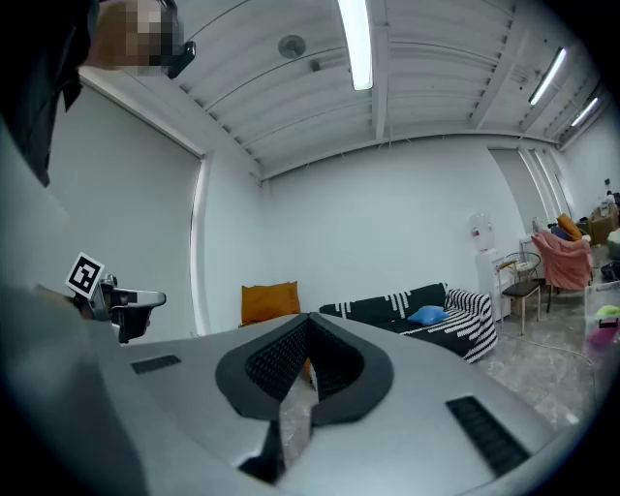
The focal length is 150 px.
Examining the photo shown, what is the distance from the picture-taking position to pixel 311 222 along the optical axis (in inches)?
76.80

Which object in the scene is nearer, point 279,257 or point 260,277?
point 260,277

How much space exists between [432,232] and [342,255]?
44.79 inches

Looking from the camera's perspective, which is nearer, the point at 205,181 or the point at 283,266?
the point at 205,181

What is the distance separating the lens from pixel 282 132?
1590 mm

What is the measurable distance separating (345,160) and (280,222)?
4.335 feet

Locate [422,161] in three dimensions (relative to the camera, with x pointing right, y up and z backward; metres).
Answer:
(1.546, 1.168, -1.577)

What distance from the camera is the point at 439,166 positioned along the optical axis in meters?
1.492

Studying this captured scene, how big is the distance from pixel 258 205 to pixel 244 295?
1.289m

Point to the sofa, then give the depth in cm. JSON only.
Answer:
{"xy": [426, 311], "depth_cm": 100.1}

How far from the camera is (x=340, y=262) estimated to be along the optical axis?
1753 mm

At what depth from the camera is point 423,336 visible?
0.869 m

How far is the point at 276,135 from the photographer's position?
1.618 m

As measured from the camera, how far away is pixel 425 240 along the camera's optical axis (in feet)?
4.815

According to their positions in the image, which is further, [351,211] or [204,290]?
[351,211]

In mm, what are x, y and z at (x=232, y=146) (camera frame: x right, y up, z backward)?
(-1010, 1258, -1527)

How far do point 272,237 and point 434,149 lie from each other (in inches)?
108.25

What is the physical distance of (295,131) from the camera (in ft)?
5.270
